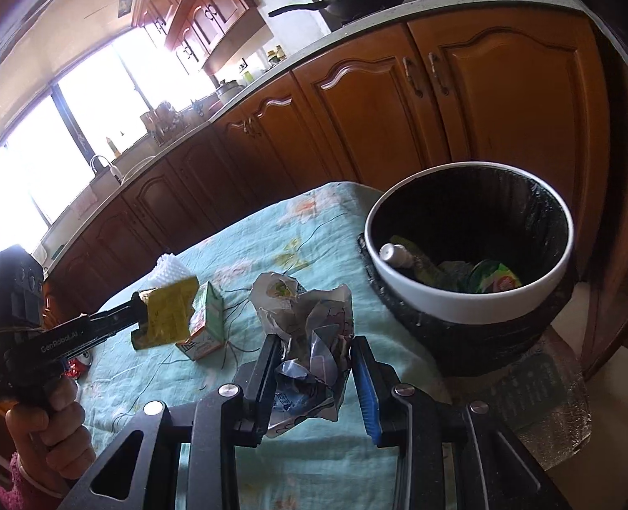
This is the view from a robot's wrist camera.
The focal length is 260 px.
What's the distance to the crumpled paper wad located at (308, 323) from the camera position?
Approximately 11.0 cm.

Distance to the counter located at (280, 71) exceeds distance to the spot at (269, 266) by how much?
Approximately 44.0 cm.

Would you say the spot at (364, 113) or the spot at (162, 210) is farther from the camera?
The spot at (162, 210).

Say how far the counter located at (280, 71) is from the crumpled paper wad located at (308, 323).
Approximately 95.6 cm.

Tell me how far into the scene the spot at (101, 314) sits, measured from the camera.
Approximately 14.7 cm.

